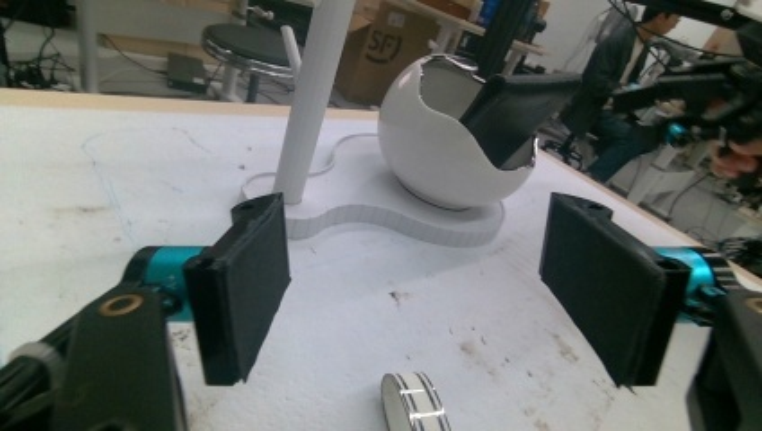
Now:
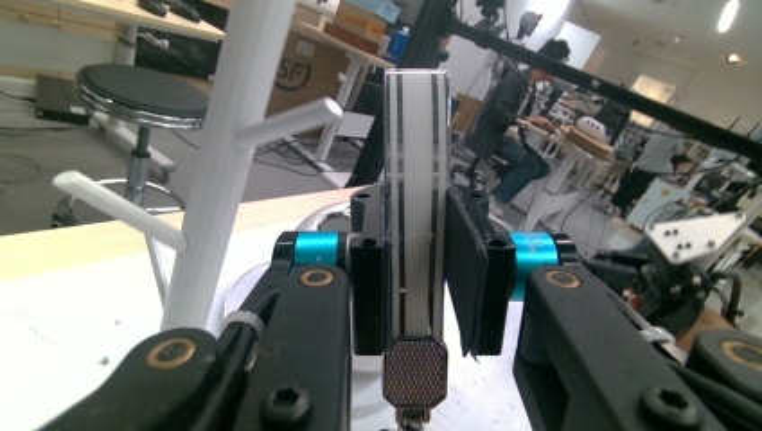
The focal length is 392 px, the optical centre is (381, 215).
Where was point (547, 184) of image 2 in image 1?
[655, 158]
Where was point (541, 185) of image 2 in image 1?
[648, 161]
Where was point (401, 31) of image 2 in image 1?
out of view
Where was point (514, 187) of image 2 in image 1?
[614, 164]
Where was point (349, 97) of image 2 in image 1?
hidden
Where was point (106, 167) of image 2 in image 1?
hidden
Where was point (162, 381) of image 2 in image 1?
on the gripper
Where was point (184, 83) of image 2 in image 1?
hidden
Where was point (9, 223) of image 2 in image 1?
hidden
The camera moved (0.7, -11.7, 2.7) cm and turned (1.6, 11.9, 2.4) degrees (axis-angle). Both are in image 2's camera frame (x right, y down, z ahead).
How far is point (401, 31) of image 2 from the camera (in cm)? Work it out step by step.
Match in image 1: out of view, so can't triangulate
Depth ≈ 211.2 cm
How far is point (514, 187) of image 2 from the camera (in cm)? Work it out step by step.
Match in image 1: (614, 164)
Lens distortion: small
With the camera's turn undone = (614, 164) rotated by (-1.6, -11.9, -2.4) degrees = (512, 172)
Parallax in y = 172 − 187 = -15 px
Pixels from centre = 172 − 215 = -43 px
Depth = (focal length × move down − pixels from centre × move ahead) / parallax = (392 × (-11.7) − (-43) × 2.7) / (-15) = (-4586.4 − (-116.1)) / (-15) = -4470.3 / (-15) = 298.0 cm
